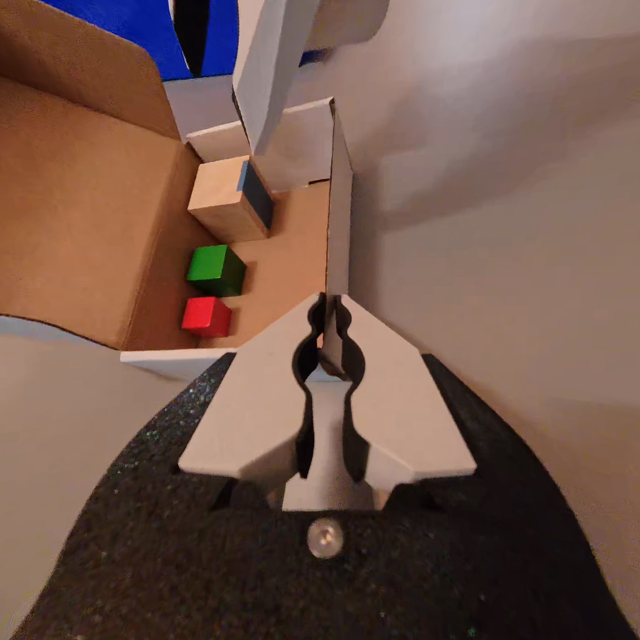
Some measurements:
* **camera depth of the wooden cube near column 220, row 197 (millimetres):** 194
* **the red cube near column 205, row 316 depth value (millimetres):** 188
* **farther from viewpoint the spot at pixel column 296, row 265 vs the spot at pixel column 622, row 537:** spot at pixel column 296, row 265
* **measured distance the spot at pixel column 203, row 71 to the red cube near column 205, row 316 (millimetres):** 310
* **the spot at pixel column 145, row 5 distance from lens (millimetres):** 290
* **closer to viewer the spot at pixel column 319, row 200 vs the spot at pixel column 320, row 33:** spot at pixel column 320, row 33
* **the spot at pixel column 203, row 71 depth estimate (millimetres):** 339
